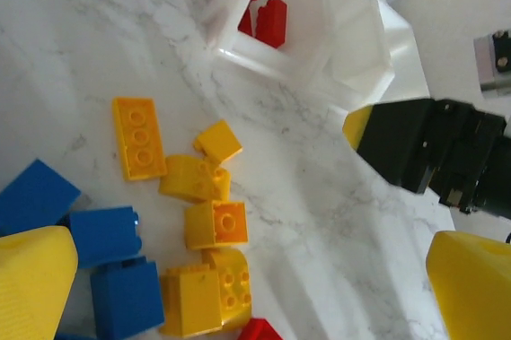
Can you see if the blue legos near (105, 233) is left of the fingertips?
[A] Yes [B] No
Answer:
[A] Yes
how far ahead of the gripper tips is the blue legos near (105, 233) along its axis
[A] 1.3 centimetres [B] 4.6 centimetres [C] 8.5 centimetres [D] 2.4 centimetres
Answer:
[C] 8.5 centimetres
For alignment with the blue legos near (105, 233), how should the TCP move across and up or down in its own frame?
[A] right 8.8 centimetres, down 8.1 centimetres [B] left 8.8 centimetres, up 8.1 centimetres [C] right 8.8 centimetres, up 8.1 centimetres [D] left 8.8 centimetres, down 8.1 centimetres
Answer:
[D] left 8.8 centimetres, down 8.1 centimetres
